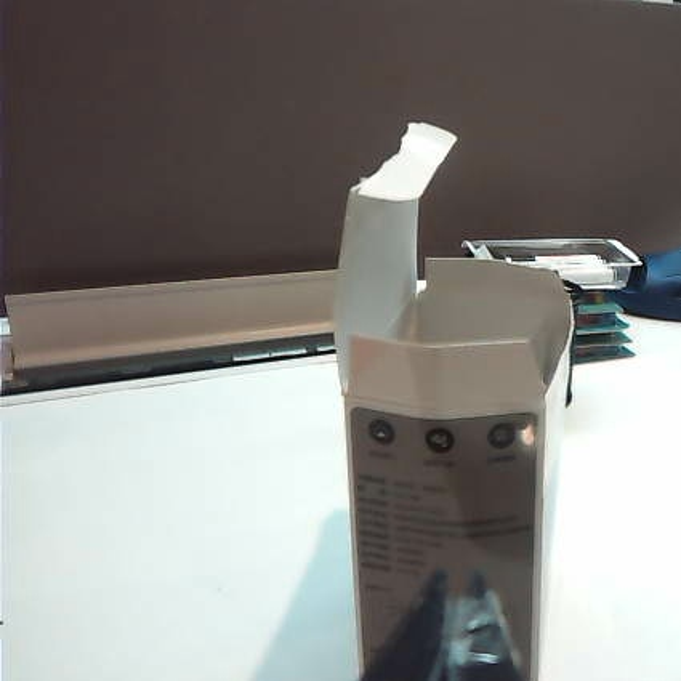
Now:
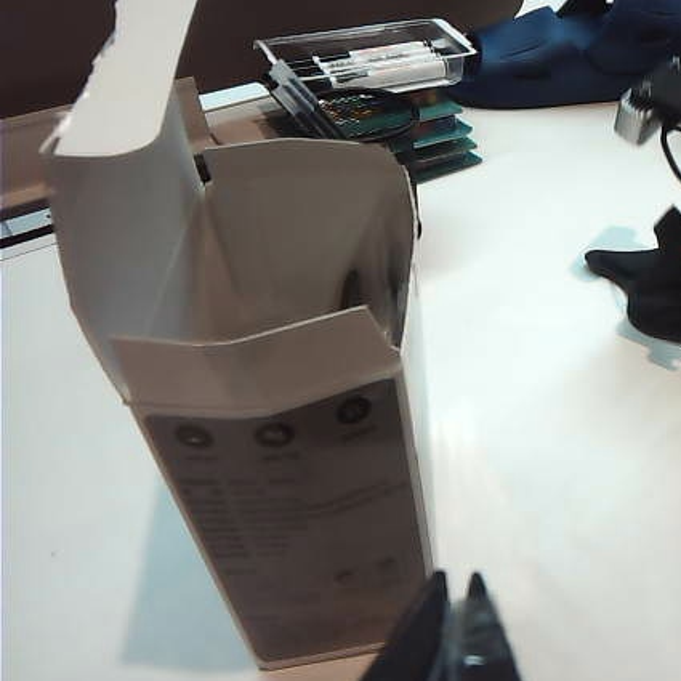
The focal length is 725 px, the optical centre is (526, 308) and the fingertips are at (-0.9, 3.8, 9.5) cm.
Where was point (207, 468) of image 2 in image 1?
[382, 466]
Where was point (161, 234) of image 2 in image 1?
[387, 300]
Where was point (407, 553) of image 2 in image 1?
[519, 608]
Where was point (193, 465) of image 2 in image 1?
[372, 461]
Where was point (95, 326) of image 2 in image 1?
[344, 323]
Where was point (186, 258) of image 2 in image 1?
[398, 329]
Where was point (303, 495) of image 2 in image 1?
[447, 509]
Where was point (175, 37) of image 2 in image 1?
[435, 159]
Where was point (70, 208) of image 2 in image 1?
[353, 238]
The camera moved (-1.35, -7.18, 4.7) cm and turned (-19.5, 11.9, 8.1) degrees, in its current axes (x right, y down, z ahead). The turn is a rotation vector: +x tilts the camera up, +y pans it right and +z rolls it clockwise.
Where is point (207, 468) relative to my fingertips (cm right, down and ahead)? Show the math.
Same point in image 1: (382, 466)
Lens distortion: small
Without the rotation = (382, 466) rotated by (19.5, -11.9, -8.1) degrees = (228, 249)
Disparity in y = 249 - 468 = -219 px
Pixels from centre = 249 - 308 = -59 px
Depth = (focal length * move down - pixels from centre * move ahead) / disparity = (725 * (-7.18) - (-59) * 4.7) / (-219) = (-5205.5 - (-277.3)) / (-219) = -4928.2 / (-219) = 22.5 cm
Right of the camera = (x - centre x) * depth / focal length = (207 - 526) * 22.5 / 725 = -9.9 cm
Down from the camera = (y - centre y) * depth / focal length = (468 - 308) * 22.5 / 725 = 5.0 cm
Offset = (right, down, depth) - fingertips = (-9.9, 5.0, 22.5) - (-0.9, 3.8, 9.5) = (-9.0, 1.2, 13.0) cm
If I closed now, would that point be between the fingertips? no
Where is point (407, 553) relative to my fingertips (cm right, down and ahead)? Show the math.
Same point in image 1: (519, 608)
Lens distortion: small
Without the rotation = (519, 608) rotated by (19.5, -11.9, -8.1) degrees = (395, 357)
Disparity in y = 357 - 553 = -196 px
Pixels from centre = 357 - 308 = 49 px
Depth = (focal length * move down - pixels from centre * move ahead) / disparity = (725 * (-7.18) - 49 * 4.7) / (-196) = (-5205.5 - 230.3) / (-196) = -5435.8 / (-196) = 27.7 cm
Right of the camera = (x - centre x) * depth / focal length = (407 - 526) * 27.7 / 725 = -4.5 cm
Down from the camera = (y - centre y) * depth / focal length = (553 - 308) * 27.7 / 725 = 9.4 cm
Offset = (right, down, depth) - fingertips = (-4.5, 9.4, 27.7) - (-0.9, 3.8, 9.5) = (-3.6, 5.6, 18.2) cm
If I closed now, would that point be between the fingertips? no
